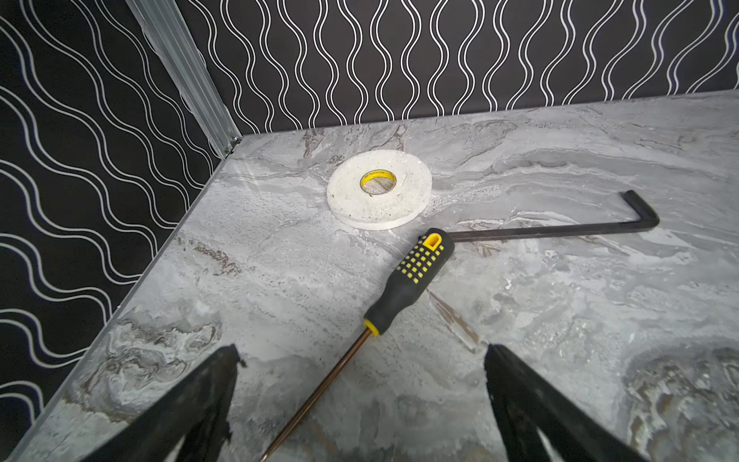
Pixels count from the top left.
**lateral offset of the long black L-shaped hex key at (559, 228) from the gripper fingers?
[1] left 174 mm [2] right 174 mm**
2

**Where does the black-and-yellow-handled screwdriver at (408, 284) sit, left or right, with respect to the gripper?
[1] right [2] left**
1

**Estimate how much forward motion is left before the fingertips draw level with the black-and-yellow-handled screwdriver at (408, 284).
[1] 86 mm [2] 49 mm [3] 149 mm [4] 260 mm**
1

